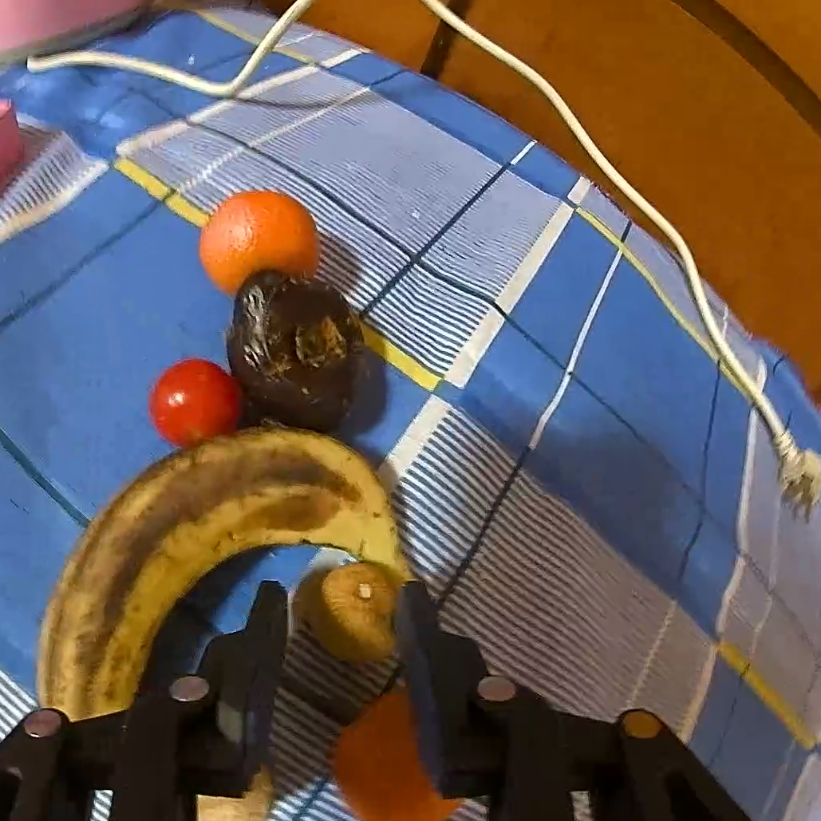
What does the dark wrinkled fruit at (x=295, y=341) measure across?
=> My estimate is 3.9 centimetres.
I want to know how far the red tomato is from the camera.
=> Somewhere near 12.8 centimetres.
